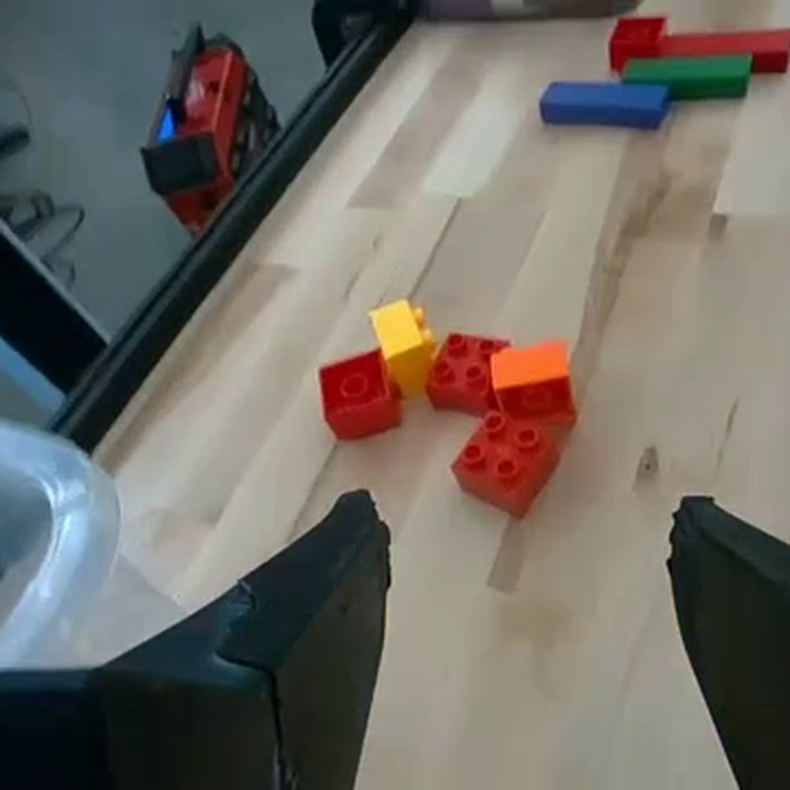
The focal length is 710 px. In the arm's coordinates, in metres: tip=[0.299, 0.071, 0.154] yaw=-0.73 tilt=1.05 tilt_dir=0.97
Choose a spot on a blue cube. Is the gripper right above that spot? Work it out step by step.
Blue cube: at (580, 102)
Where the gripper would land: (610, 766)
Offset right in the image ≈ 0.030 m, ignoring height (the point only appears left of the landing spot because of the viewpoint)
Offset up in the image ≈ 0.357 m
Image right, in the arm's axes = (cos(yaw), sin(yaw)) = (cos(-0.73), sin(-0.73)) = (0.745, -0.667)
Image up, in the arm's axes = (-sin(yaw), cos(yaw)) = (0.667, 0.745)
Move = offset right · image right + offset up · image up = 0.030 · (0.745, -0.667) + 0.357 · (0.667, 0.745) = (0.260, 0.246) m
Goal = tip + move = (0.299, 0.071) + (0.260, 0.246) = (0.559, 0.317) m
Length of the move = √(0.260² + 0.246²) = 0.358 m
Lined up (within 0.02 m)? 0.358 ≥ 0.02, so no
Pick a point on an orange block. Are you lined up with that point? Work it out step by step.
Orange block: at (527, 369)
Where the gripper would land: (610, 766)
Offset right in the image ≈ -0.013 m
Offset up in the image ≈ 0.144 m
Image right, in the arm's axes = (cos(yaw), sin(yaw)) = (cos(-0.73), sin(-0.73)) = (0.745, -0.667)
Image up, in the arm's axes = (-sin(yaw), cos(yaw)) = (0.667, 0.745)
Move = offset right · image right + offset up · image up = -0.013 · (0.745, -0.667) + 0.144 · (0.667, 0.745) = (0.086, 0.116) m
Goal = tip + move = (0.299, 0.071) + (0.086, 0.116) = (0.385, 0.187) m
Length of the move = √(0.086² + 0.116²) = 0.144 m
Lined up (within 0.02 m)? 0.144 ≥ 0.02, so no
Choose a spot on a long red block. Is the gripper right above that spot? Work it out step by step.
Long red block: at (764, 44)
Where the gripper would land: (610, 766)
Offset right in the image ≈ 0.142 m
Offset up in the image ≈ 0.375 m
Image right, in the arm's axes = (cos(yaw), sin(yaw)) = (cos(-0.73), sin(-0.73)) = (0.745, -0.667)
Image up, in the arm's axes = (-sin(yaw), cos(yaw)) = (0.667, 0.745)
Move = offset right · image right + offset up · image up = 0.142 · (0.745, -0.667) + 0.375 · (0.667, 0.745) = (0.356, 0.185) m
Goal = tip + move = (0.299, 0.071) + (0.356, 0.185) = (0.655, 0.256) m
Length of the move = √(0.356² + 0.185²) = 0.401 m
Lined up (within 0.02 m)? 0.401 ≥ 0.02, so no
